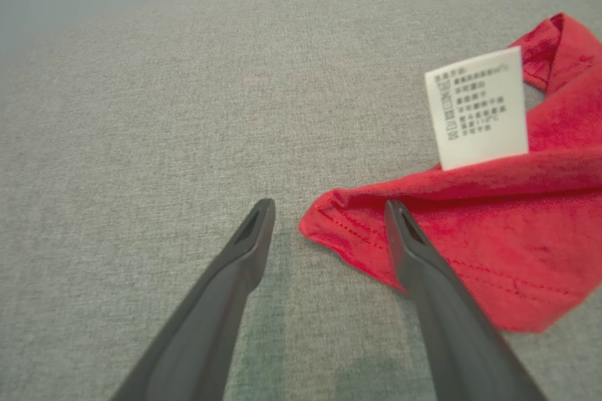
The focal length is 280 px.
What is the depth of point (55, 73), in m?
0.205
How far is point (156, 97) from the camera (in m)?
0.172
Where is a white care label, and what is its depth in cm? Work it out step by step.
Pixel: (480, 106)
Endpoints: (470, 58), (491, 159)
Apparent size = √((491 − 470)² + (159 − 58)²) = 103 px
Real size ≈ 3.2 cm
Depth = focal length × real size ÷ apparent size = 280 × 3.2 ÷ 103 = 8.7 cm
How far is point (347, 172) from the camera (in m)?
0.133
